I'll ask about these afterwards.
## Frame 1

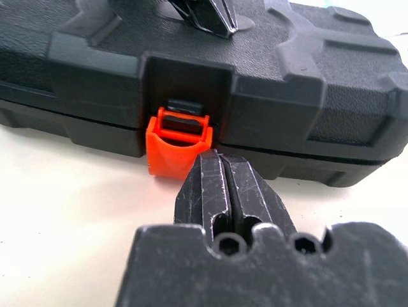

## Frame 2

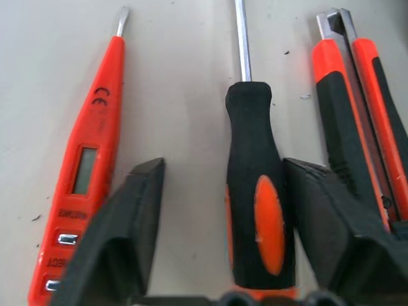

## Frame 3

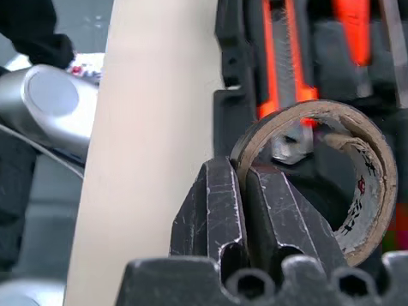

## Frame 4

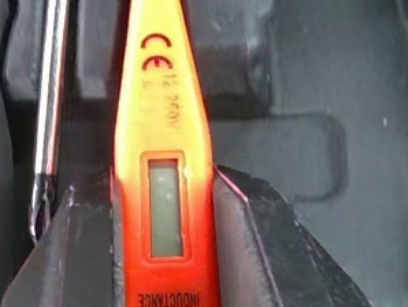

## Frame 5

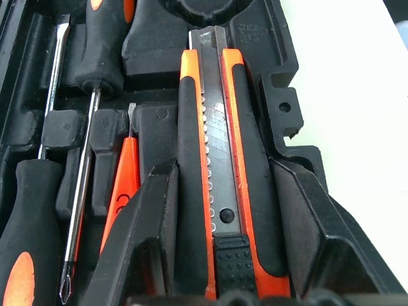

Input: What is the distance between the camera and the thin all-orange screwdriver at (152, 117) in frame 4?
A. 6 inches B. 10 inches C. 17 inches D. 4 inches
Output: D
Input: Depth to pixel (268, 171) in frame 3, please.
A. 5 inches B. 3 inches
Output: B
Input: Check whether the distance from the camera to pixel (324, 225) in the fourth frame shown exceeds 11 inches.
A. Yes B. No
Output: B
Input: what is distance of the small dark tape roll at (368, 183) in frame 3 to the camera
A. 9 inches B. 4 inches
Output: B
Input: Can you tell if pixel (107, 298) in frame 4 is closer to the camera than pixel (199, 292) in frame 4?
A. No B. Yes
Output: B
